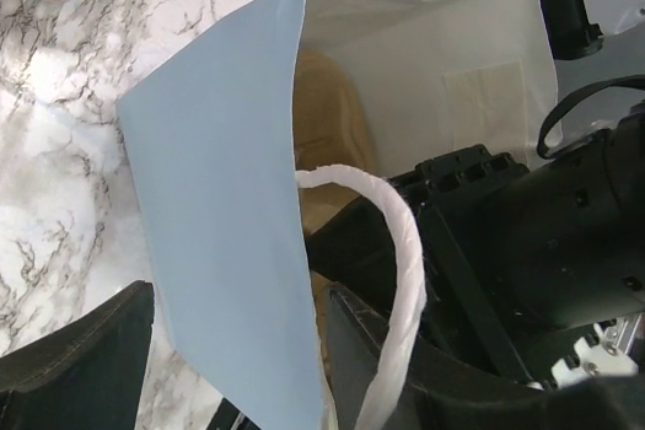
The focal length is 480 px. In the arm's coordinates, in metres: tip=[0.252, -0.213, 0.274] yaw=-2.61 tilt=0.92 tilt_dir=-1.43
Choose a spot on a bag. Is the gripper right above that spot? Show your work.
Bag: pixel (441, 48)
Where the gripper would land: (103, 243)
Offset right in the picture ≈ 0.140 m
Offset up in the picture ≈ 0.109 m
Picture right, in the arm's axes = (cos(yaw), sin(yaw)) = (cos(-2.61), sin(-2.61)) = (-0.862, -0.507)
Picture up, in the arm's axes = (-sin(yaw), cos(yaw)) = (0.507, -0.862)
Move = offset right × picture right + offset up × picture up = 0.140 × (-0.862, -0.507) + 0.109 × (0.507, -0.862) = (-0.065, -0.165) m
Target = tip + move = (0.252, -0.213) + (-0.065, -0.165) = (0.187, -0.378) m
Length of the move = √((-0.065)² + (-0.165)²) = 0.177 m
Lined up (within 0.02 m)? 0.177 ≥ 0.02, so no
